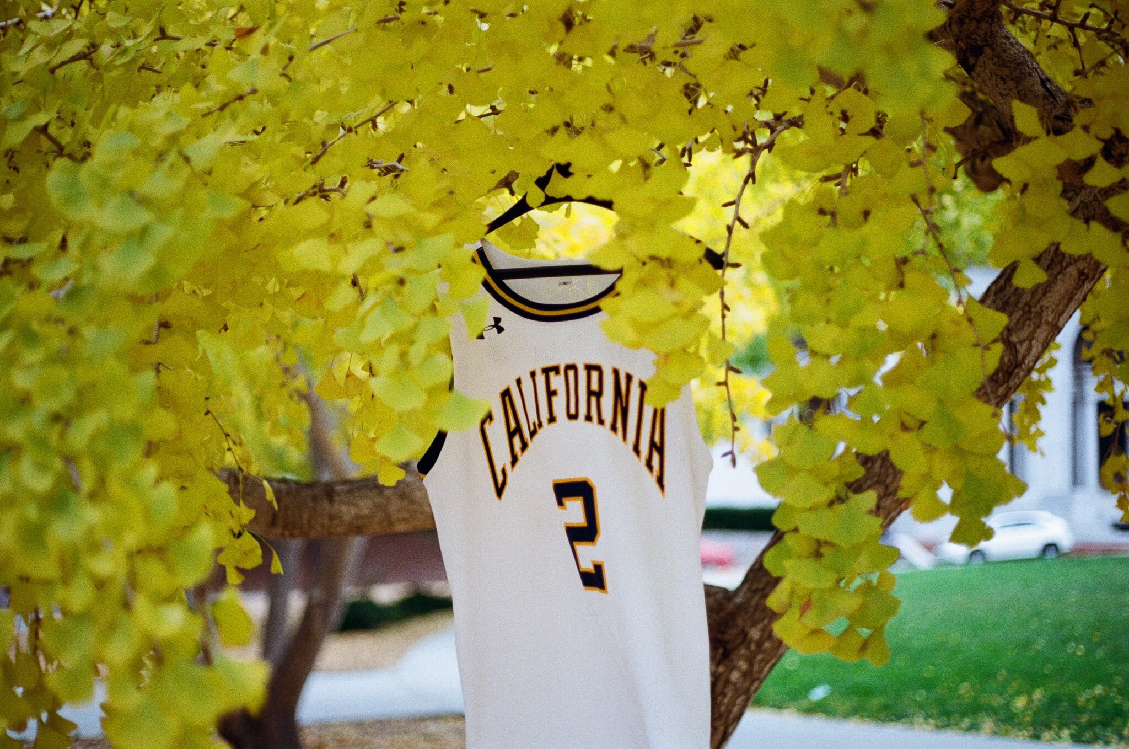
### Would the tree branch at column 334, row 506 go between two walls 0.06 meters apart?
no

### What is the longest measurement of the thin twig at column 725, row 260 in metres?
about 0.5 meters

### Give me the range from the camera to the tree branch at column 334, row 506. Answer in metres.
about 3.0 meters

### Of the two, the jersey neckline at column 533, row 304 and the thin twig at column 725, row 260, which one is farther back?
the jersey neckline

### camera to the hanger at column 551, row 200 distance pls
Answer in metres.
about 2.0 meters

### What would a ruler say the hanger at column 551, row 200 is, lengthwise in metres?
about 0.4 meters

